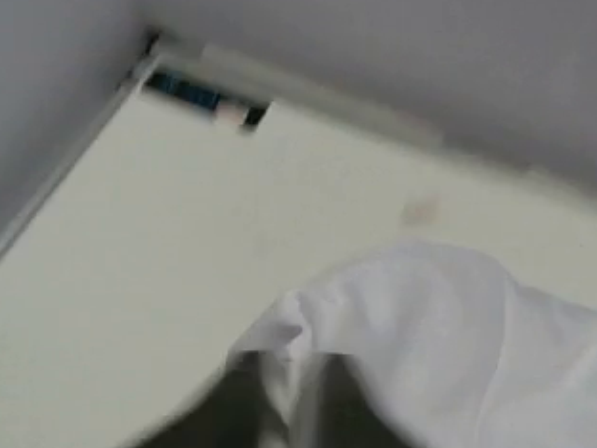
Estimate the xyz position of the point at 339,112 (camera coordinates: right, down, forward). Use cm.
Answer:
(3.6, -9.5, 65.3)

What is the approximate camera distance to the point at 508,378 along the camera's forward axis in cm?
49.4

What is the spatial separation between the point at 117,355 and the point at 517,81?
1.149ft

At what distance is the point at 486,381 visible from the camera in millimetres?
490

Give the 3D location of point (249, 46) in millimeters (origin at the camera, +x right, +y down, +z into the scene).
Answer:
(-42, -154, 674)

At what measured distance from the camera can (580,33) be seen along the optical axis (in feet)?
1.65

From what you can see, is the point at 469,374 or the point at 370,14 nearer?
the point at 469,374

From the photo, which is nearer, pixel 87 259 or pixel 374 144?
pixel 87 259

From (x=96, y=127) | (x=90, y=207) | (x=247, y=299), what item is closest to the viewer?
(x=247, y=299)

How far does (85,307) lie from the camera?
0.55m

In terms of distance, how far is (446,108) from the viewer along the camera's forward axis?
0.61 metres

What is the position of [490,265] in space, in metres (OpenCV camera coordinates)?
(0.142, 0.031, 0.550)

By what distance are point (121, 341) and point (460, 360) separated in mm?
236

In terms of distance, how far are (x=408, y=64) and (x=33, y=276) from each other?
1.081 ft

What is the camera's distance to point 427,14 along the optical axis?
55.3 centimetres

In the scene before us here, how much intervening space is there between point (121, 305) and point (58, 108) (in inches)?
8.37

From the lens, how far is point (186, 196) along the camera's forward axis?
0.60m

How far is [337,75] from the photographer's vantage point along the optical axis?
0.65m

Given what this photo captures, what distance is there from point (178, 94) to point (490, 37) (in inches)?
10.65

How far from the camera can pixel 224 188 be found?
0.60 metres

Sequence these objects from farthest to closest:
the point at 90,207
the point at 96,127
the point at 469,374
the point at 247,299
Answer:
the point at 96,127, the point at 90,207, the point at 247,299, the point at 469,374

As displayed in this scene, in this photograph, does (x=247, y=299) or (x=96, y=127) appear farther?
(x=96, y=127)

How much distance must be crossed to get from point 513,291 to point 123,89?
1.242 feet
